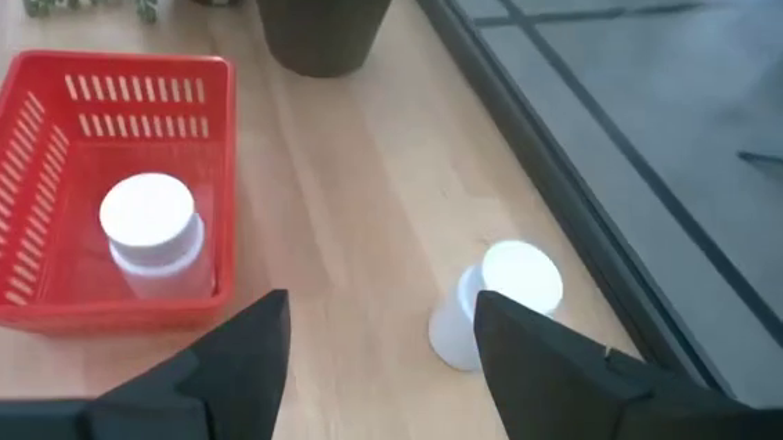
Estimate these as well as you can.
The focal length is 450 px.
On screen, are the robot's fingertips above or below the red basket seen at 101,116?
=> below
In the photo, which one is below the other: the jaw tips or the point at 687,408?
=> the point at 687,408
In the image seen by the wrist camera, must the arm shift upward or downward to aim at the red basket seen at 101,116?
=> up
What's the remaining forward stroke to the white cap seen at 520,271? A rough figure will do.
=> 8 centimeters
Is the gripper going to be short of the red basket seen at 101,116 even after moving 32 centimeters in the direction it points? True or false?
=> false
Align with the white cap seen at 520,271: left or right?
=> right
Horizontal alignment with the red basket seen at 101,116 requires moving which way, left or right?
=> left
